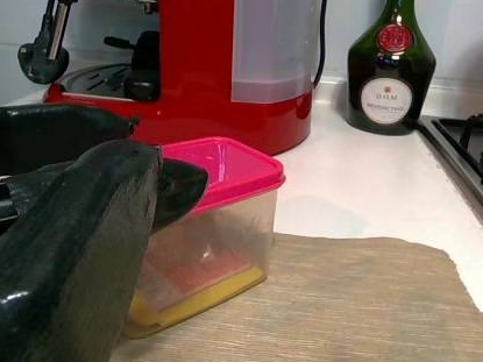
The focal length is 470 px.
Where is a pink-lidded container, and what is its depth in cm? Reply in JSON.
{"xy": [211, 256], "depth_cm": 21.9}
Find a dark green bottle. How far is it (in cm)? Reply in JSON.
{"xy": [392, 58], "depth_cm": 51.7}
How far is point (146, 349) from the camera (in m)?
0.202
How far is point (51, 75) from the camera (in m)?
0.477
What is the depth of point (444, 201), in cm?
37.9
